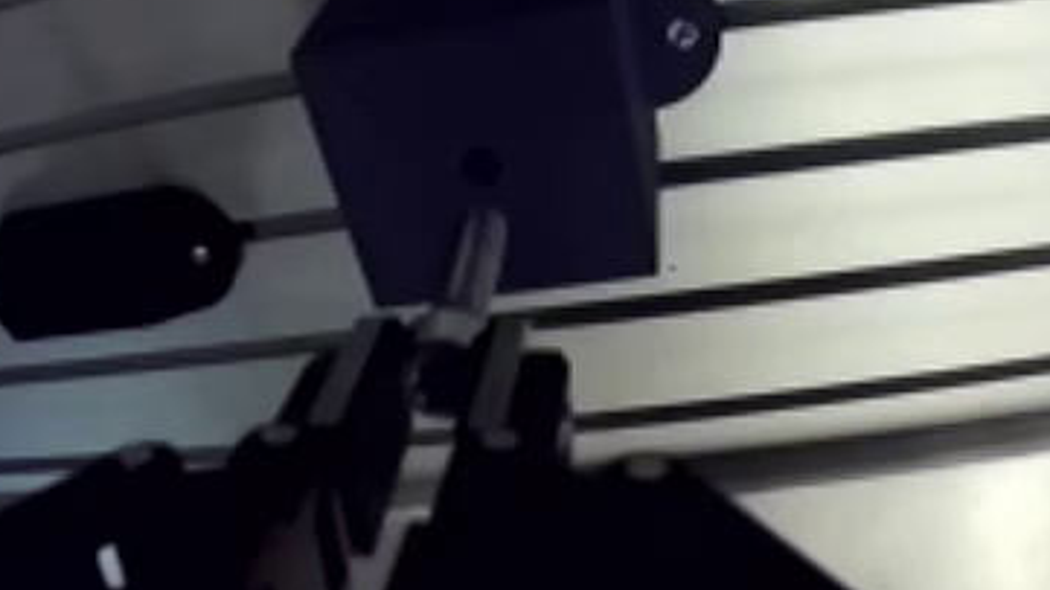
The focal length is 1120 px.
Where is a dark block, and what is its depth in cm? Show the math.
Location: (481, 108)
Edges: (322, 144), (637, 88)
Size in the image = sqrt((637 - 322)^2 + (144 - 88)^2) = 320 px
Actual size: about 7.5 cm
Distance from the camera = focal length * actual size / size in the image = 1120 * 7.5 / 320 = 26.2 cm
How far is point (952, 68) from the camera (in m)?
0.320
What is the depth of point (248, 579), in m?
0.103
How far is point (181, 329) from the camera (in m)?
0.380
